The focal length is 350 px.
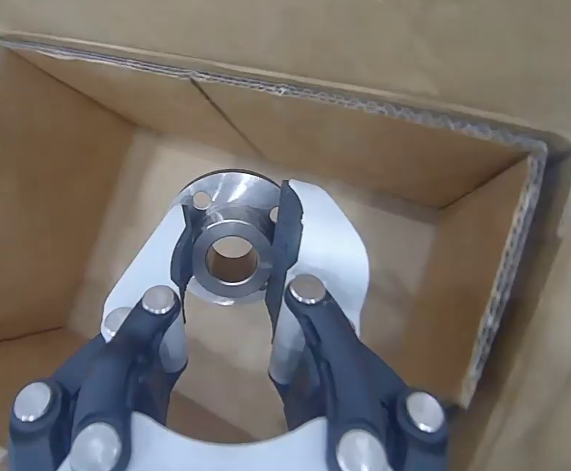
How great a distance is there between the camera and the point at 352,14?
0.346ft

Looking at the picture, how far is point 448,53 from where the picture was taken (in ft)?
0.353

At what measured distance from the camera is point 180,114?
23.5cm

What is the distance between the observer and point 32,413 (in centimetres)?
6.2

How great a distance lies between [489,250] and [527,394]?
4.9 cm

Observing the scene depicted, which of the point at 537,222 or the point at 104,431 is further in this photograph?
the point at 537,222

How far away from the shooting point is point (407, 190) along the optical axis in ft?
0.829

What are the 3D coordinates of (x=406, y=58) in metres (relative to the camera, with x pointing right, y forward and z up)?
(0.038, 0.115, 0.057)

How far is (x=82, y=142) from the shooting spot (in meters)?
0.273

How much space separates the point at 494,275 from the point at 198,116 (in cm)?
19.0

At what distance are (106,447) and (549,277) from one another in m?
0.130

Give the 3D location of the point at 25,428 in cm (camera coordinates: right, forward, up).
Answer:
(-5.0, 6.1, -3.7)

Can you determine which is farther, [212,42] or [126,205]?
[126,205]

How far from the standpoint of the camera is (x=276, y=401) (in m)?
0.295

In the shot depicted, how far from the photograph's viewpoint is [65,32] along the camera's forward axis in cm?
16.3

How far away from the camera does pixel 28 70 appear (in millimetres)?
210

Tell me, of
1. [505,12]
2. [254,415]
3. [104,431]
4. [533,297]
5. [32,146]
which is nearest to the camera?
[104,431]

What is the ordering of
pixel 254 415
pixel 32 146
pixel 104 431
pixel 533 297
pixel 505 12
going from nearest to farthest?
pixel 104 431 → pixel 505 12 → pixel 533 297 → pixel 32 146 → pixel 254 415

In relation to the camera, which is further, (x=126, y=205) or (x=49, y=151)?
(x=126, y=205)

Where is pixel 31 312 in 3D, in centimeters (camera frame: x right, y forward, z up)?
(-22.5, 28.1, -7.0)

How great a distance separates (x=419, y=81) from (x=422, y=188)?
0.386 ft

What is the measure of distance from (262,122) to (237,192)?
0.087 metres

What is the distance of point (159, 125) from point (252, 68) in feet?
0.622
